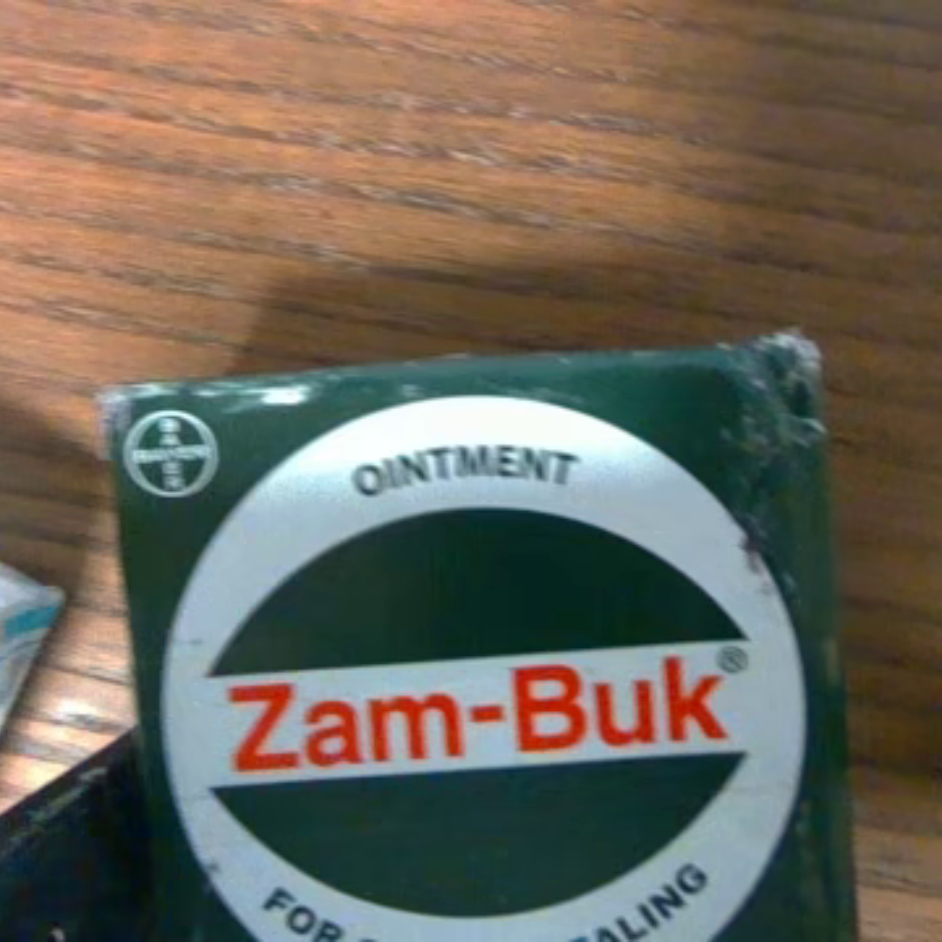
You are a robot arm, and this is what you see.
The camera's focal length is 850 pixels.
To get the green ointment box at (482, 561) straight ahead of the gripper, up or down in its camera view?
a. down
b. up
b. up
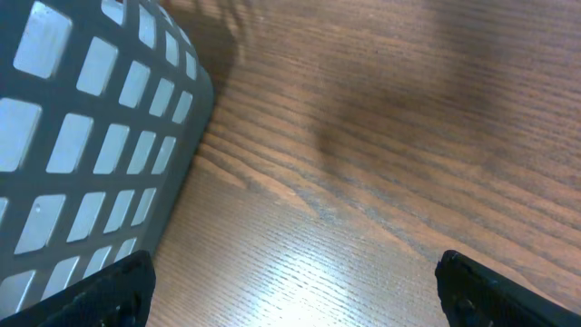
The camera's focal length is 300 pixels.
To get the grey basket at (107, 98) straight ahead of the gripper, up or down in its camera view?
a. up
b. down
a. up
